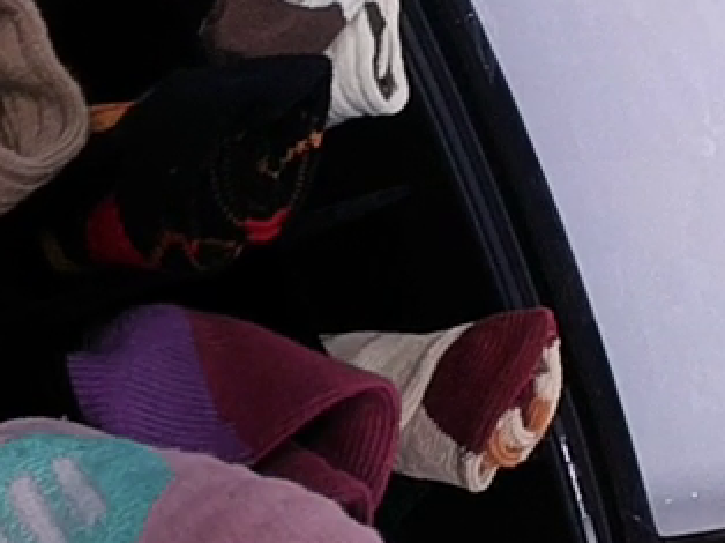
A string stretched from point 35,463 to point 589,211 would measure 21.5 cm.
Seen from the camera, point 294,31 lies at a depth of 20.0 cm.
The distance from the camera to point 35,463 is 10.4 cm.
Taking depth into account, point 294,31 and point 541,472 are 16.4 cm apart.
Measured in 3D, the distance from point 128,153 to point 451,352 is 10.8 cm.
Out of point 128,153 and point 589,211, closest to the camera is point 128,153.
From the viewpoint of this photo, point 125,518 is 9.4 cm away.
